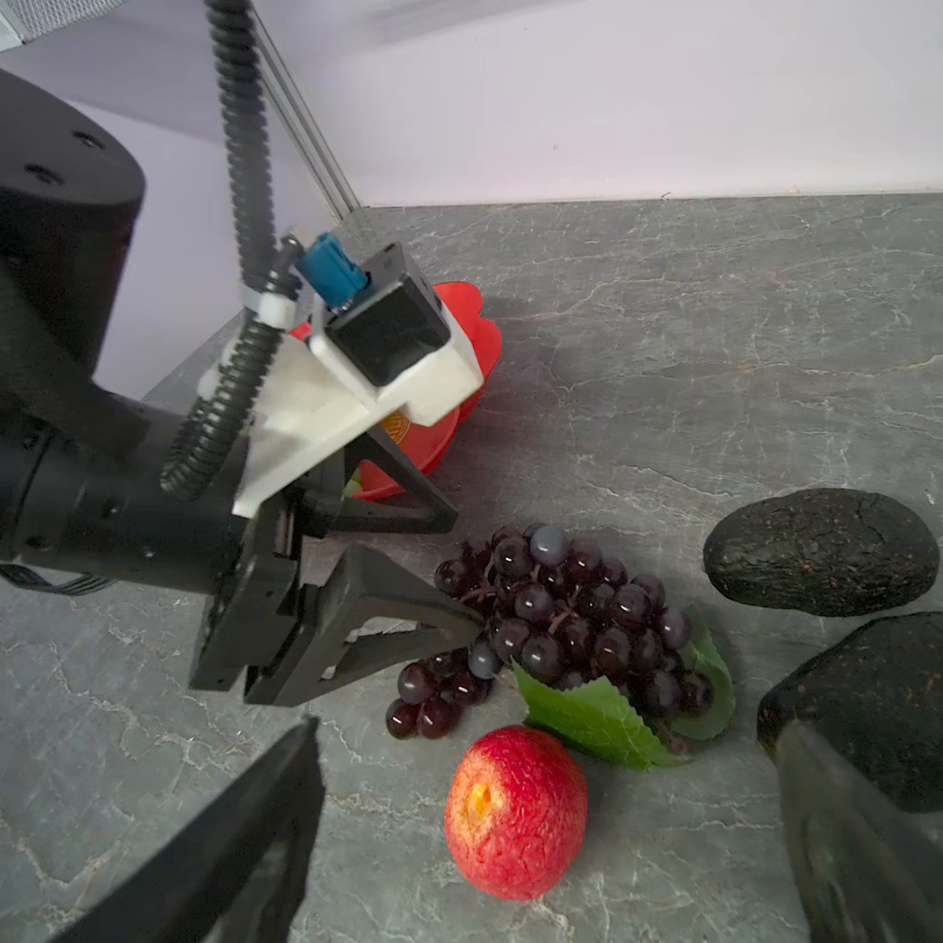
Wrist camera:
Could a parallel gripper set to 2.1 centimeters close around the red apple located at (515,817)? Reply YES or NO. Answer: NO
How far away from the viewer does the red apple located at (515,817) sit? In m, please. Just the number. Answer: 0.190
